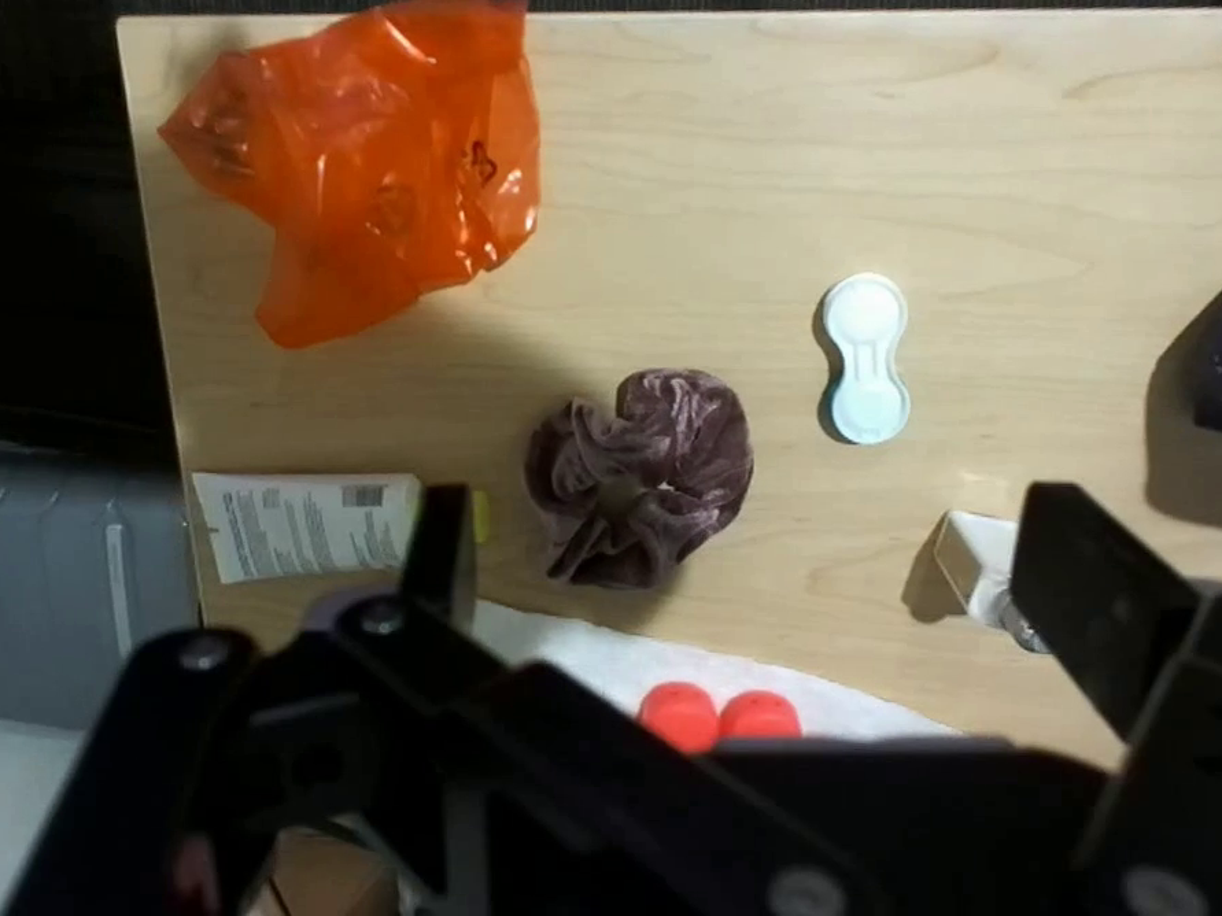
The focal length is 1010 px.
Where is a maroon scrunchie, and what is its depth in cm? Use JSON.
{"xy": [639, 479], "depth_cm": 38.0}
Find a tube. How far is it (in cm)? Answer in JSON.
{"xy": [312, 527], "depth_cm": 41.8}
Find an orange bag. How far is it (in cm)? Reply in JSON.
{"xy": [379, 162], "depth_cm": 34.9}
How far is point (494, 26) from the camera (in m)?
0.35
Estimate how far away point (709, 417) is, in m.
0.39
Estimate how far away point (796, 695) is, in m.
0.45
